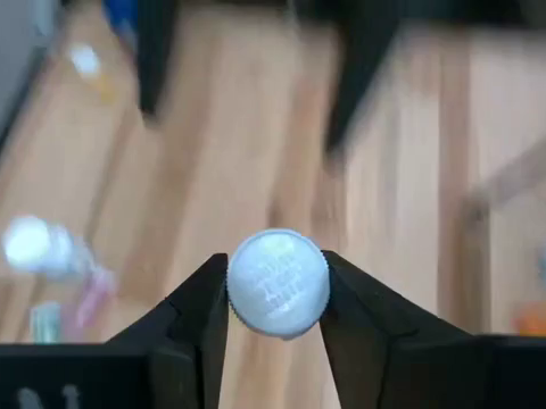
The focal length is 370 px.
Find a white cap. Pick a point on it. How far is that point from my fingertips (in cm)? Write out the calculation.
Where the fingertips would meet: pixel (268, 269), depth: about 10.9 cm
White cap: pixel (278, 277), depth: about 8.8 cm
Ahead = object depth - fingertip depth = 8.8 - 10.9 = -2.1 cm
Right of the fingertips: about 0.0 cm
Down from the fingertips: about -0.1 cm
Distance = sqrt(ahead^2 + right^2 + down^2) = sqrt((-2.1)^2 + 0.0^2 + (-0.1)^2) = 2.1 cm
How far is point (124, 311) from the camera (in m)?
0.36
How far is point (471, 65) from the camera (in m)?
0.45
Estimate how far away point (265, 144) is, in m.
0.42
